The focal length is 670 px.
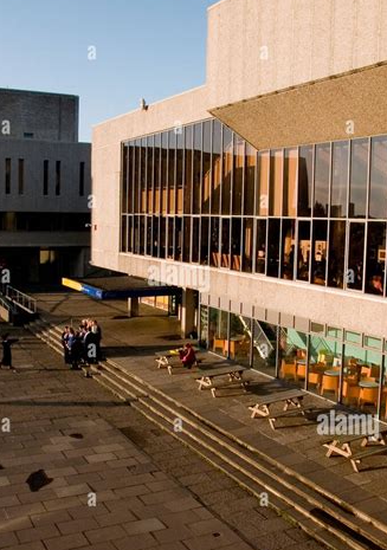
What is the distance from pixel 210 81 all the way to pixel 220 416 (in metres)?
10.5

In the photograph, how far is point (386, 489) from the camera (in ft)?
45.1

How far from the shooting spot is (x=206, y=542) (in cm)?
1203

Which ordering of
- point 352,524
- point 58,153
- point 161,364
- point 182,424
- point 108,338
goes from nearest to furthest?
1. point 352,524
2. point 182,424
3. point 161,364
4. point 108,338
5. point 58,153

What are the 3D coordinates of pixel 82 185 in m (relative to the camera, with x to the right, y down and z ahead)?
(-8.94, -7.21, 53.76)

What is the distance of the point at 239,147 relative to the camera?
23.6m

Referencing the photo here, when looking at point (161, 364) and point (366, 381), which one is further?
point (161, 364)

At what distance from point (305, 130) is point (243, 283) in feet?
19.7

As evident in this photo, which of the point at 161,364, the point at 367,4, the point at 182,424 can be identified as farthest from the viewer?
the point at 161,364

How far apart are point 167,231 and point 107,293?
13.4 feet

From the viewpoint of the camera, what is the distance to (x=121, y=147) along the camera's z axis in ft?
112

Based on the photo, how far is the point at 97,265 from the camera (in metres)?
37.7

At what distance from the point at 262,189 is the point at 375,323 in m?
7.01

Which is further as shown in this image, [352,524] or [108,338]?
[108,338]

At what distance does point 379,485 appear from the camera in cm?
1395

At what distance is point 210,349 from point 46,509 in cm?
1431

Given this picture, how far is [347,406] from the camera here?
19.2 meters

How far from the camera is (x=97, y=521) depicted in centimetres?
1274

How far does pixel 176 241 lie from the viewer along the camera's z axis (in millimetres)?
28515

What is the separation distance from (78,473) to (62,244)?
4015cm

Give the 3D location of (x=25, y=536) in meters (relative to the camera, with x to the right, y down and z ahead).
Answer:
(-3.11, 4.83, 12.07)

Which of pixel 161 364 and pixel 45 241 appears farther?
pixel 45 241

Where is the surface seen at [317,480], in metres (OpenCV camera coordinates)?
(2.67, 4.42, 14.20)
